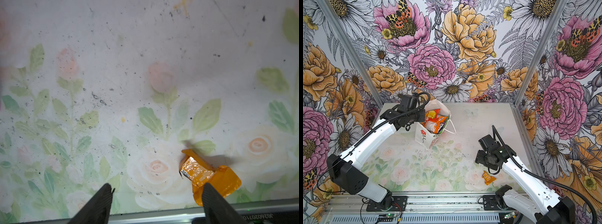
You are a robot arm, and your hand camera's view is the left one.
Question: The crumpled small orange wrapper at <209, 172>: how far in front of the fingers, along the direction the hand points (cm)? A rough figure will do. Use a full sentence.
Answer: To be level with the crumpled small orange wrapper at <209, 172>, the gripper must still advance 6 cm.

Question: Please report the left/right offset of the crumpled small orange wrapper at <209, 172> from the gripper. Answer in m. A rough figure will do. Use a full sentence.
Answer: The left/right displacement of the crumpled small orange wrapper at <209, 172> relative to the tool tip is 0.08 m right.

